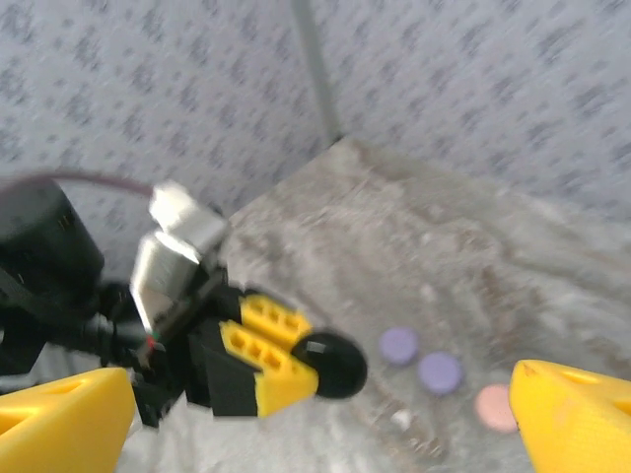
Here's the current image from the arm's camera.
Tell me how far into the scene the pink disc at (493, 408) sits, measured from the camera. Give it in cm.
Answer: It's 39.8 centimetres away.
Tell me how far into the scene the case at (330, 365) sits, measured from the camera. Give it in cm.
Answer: It's 22.6 centimetres away.
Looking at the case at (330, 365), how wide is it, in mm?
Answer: Maybe 29 millimetres.
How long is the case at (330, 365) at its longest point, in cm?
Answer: I'd say 4.4 centimetres.
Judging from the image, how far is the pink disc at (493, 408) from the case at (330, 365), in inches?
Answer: Around 10.5 inches, point to point.
